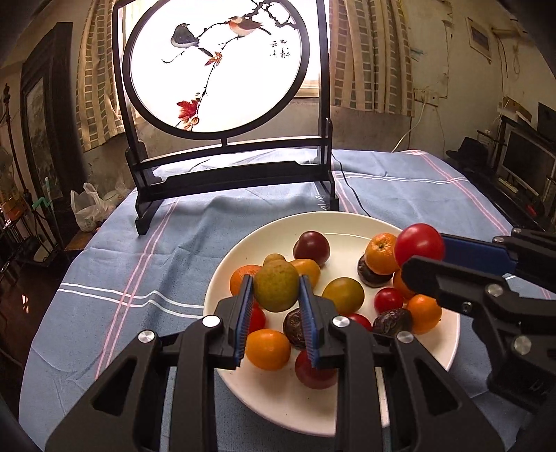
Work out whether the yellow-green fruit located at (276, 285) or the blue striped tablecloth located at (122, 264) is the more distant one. The blue striped tablecloth.
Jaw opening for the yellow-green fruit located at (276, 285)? 0.024m.
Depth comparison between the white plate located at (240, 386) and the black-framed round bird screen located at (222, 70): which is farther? The black-framed round bird screen.
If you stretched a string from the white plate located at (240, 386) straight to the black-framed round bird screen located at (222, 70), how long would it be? 0.383m.
